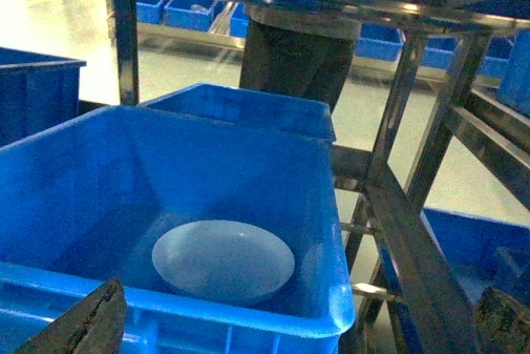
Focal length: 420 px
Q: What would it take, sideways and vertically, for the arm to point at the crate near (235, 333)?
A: The lateral and vertical move bringing the gripper in line with the crate near (235, 333) is 24 millimetres left and 111 millimetres down.
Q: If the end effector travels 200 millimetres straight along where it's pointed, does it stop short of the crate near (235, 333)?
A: No
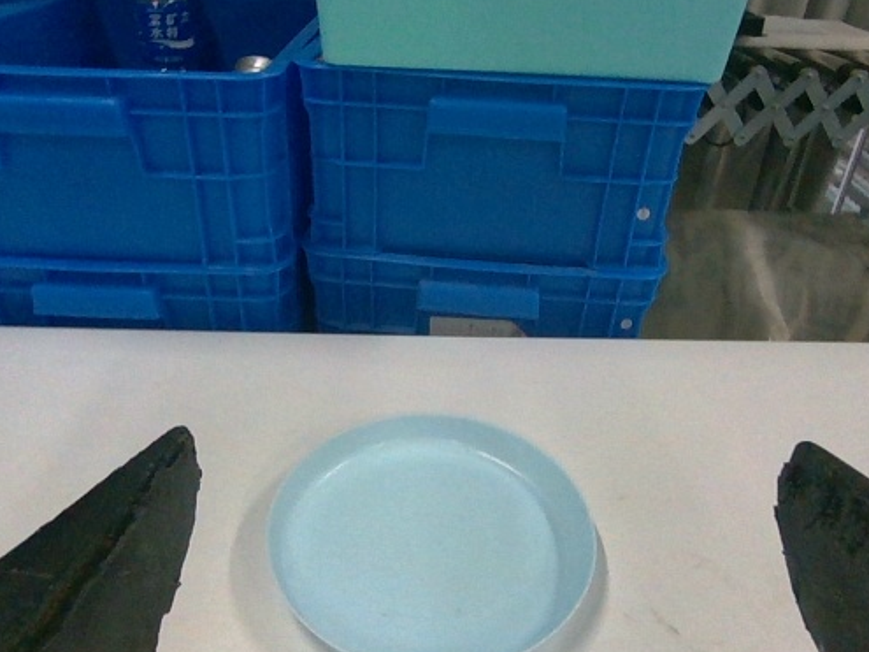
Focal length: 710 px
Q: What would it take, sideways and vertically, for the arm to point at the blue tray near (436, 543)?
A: The lateral and vertical move bringing the gripper in line with the blue tray near (436, 543) is 3 millimetres left and 257 millimetres down.
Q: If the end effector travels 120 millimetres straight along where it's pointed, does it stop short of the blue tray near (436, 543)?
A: Yes
